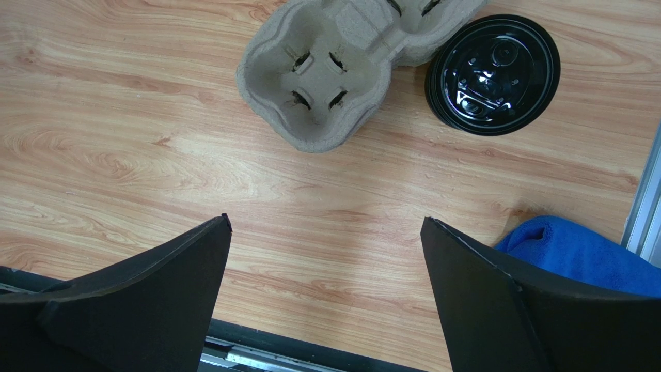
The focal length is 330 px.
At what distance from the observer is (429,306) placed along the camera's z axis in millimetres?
372

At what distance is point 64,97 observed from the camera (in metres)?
0.398

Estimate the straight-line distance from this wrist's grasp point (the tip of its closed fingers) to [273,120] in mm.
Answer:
134

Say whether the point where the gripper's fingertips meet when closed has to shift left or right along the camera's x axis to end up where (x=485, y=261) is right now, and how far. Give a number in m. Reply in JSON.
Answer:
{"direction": "right", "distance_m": 0.045}

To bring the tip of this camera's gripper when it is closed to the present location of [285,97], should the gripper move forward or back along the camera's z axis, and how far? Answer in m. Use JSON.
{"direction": "forward", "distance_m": 0.131}

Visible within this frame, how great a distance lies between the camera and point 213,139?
38.0cm

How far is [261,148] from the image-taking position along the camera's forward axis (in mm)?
374

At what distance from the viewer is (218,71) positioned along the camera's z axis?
14.54 inches

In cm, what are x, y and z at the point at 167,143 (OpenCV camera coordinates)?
(-18.6, -4.8, 38.8)

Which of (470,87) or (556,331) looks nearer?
(556,331)

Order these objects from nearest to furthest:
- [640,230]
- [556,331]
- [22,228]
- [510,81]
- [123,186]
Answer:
[556,331] < [510,81] < [640,230] < [123,186] < [22,228]

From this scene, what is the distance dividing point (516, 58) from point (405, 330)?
298mm

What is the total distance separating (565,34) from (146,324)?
40.8 cm

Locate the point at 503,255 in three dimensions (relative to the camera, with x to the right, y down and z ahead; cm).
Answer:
(5.1, 2.0, 9.5)

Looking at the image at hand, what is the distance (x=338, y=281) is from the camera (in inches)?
15.04

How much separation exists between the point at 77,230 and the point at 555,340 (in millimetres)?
506

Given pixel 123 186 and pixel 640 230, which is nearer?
pixel 640 230

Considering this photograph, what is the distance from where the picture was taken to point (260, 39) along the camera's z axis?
0.250m

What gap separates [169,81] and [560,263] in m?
0.444

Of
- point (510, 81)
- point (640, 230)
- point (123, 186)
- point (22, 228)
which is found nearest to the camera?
point (510, 81)

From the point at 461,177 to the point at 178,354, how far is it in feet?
1.045

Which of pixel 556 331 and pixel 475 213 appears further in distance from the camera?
pixel 475 213

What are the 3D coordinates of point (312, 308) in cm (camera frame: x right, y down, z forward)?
(-1.6, 14.5, 39.0)

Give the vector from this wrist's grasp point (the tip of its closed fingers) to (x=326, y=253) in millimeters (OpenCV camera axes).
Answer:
(1, 61, 230)

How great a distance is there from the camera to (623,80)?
319 millimetres

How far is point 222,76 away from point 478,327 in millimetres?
357

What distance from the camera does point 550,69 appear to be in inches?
9.85
